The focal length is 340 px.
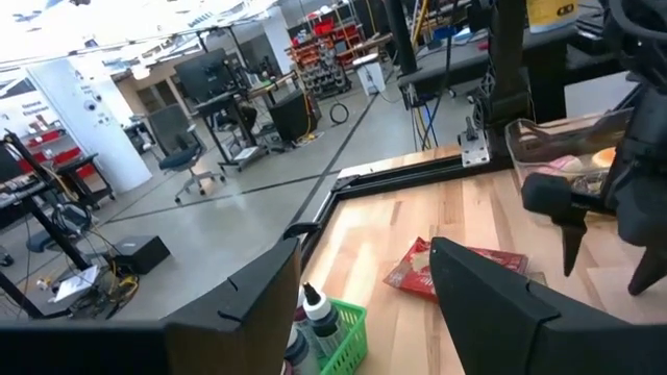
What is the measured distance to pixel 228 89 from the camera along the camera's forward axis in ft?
13.630

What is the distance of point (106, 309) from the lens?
2.533 meters

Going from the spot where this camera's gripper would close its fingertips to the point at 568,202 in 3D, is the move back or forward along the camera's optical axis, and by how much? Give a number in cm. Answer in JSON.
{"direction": "forward", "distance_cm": 23.8}

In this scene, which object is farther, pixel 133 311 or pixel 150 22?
pixel 150 22

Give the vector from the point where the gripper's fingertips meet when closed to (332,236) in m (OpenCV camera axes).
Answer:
(-0.017, 0.070, 0.542)

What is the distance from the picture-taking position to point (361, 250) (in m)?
0.581

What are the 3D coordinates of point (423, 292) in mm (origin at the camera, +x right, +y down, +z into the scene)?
(113, 132, 439)

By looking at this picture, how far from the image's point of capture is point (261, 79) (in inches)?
203.06

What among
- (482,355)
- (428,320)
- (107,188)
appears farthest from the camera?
(107,188)

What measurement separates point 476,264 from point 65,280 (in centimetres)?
387.1

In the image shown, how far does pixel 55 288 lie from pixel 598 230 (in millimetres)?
3933

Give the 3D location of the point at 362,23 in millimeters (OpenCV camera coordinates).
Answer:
(393, -2573, 5174)

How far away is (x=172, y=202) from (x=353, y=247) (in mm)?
4329

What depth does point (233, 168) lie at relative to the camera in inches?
184.65

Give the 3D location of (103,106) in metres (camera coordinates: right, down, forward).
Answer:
(-3.471, -1.252, 4.988)

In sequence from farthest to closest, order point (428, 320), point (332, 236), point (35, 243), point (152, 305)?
point (35, 243) → point (152, 305) → point (332, 236) → point (428, 320)

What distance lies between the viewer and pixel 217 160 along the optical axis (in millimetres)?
4810

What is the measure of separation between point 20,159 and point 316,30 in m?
4.062

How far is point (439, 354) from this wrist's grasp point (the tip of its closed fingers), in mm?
316

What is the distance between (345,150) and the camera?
3742 mm

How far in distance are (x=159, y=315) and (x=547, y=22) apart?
2.528m

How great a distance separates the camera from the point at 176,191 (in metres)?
4.687

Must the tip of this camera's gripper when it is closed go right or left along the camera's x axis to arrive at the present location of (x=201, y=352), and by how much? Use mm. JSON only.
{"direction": "left", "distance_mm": 28}

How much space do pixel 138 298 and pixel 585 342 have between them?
3.036 metres

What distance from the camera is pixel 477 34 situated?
109.0 cm

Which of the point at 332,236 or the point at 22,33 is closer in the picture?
the point at 332,236
